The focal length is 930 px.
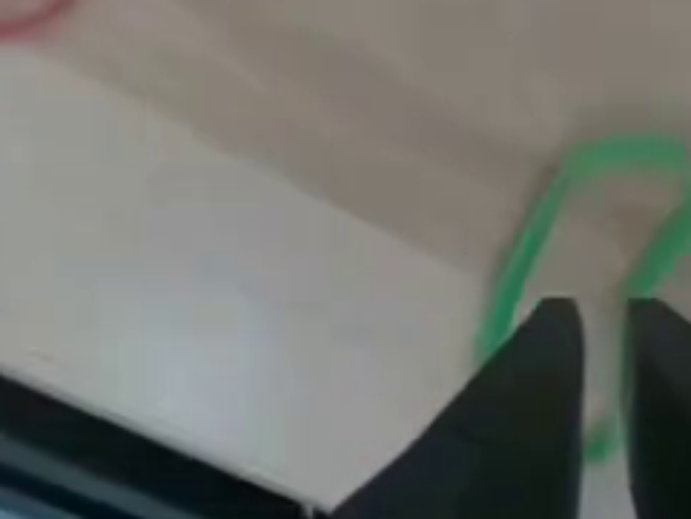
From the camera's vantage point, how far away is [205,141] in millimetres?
162

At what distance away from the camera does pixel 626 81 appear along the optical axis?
143mm

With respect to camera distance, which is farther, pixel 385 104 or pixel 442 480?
pixel 385 104

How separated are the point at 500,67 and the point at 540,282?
1.65 inches

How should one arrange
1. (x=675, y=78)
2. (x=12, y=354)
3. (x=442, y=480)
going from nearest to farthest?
1. (x=442, y=480)
2. (x=675, y=78)
3. (x=12, y=354)

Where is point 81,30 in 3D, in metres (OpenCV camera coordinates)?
(-0.041, -0.037, 0.155)

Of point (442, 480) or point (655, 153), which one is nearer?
point (442, 480)

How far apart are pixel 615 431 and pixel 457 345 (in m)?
0.037

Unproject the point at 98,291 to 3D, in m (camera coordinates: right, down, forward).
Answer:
(-0.044, 0.005, 0.182)

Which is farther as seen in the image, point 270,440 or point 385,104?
point 270,440

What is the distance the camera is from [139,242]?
175 millimetres

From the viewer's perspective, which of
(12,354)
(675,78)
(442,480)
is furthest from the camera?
(12,354)

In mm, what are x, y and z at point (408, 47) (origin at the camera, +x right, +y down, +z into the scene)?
(10, -34, 147)

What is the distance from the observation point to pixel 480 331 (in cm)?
17.4

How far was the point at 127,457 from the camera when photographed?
0.203 metres

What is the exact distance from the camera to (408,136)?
155 millimetres

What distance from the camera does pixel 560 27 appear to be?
14.0cm

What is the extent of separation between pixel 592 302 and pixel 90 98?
0.093 meters

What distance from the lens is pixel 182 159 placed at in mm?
164

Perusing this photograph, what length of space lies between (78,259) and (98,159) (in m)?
0.021

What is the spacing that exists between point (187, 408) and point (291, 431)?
0.021 metres

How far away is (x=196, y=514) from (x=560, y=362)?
0.464ft

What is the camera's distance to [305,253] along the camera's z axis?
0.559 feet
